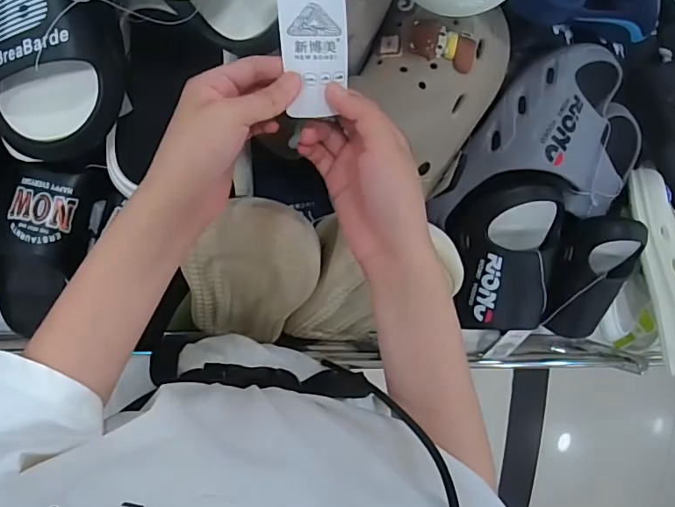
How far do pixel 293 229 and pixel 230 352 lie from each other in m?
0.12

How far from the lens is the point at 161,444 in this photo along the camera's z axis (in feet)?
0.78

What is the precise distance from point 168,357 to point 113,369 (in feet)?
0.35

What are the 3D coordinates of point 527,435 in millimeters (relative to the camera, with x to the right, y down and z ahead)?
(609, 507, 1521)

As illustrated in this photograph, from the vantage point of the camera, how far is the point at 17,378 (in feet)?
0.86

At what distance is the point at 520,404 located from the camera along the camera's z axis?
153.5 cm

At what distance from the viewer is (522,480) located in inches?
59.56

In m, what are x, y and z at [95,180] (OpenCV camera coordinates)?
(-0.210, -0.071, 0.446)

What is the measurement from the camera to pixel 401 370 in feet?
1.12

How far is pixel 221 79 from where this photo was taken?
0.31 m

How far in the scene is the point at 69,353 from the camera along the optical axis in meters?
0.28

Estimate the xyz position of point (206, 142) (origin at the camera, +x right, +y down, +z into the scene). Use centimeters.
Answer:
(-6.9, -6.2, 28.9)

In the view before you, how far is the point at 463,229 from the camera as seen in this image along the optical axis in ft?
1.75

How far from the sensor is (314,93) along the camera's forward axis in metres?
0.32
